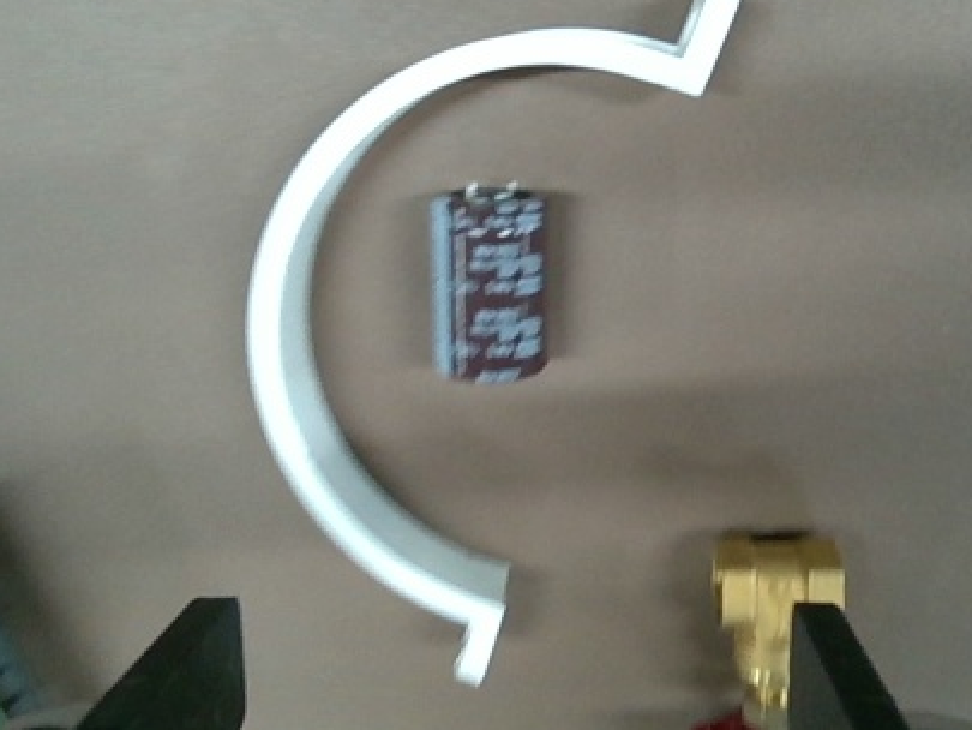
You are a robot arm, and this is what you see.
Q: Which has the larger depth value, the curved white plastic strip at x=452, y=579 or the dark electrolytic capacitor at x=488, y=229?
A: curved white plastic strip
